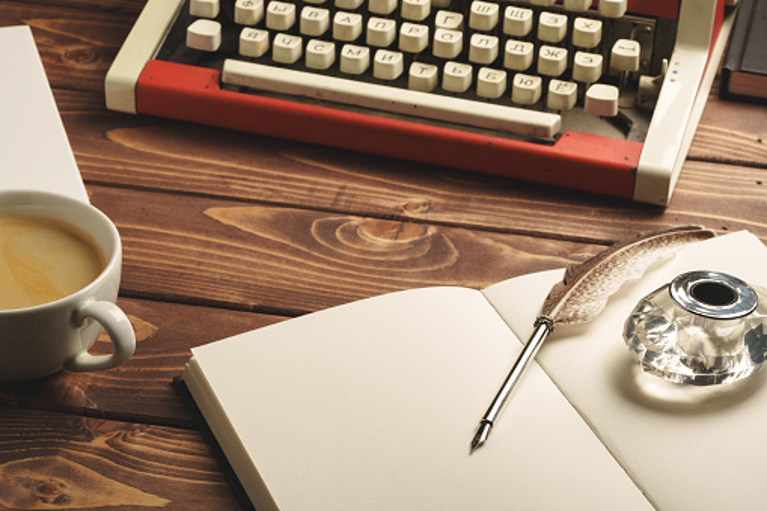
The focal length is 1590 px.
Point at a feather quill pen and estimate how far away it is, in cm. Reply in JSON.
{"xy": [589, 299], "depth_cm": 79.2}
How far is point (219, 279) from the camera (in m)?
0.85
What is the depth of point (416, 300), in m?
0.79
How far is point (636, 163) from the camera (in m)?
0.92
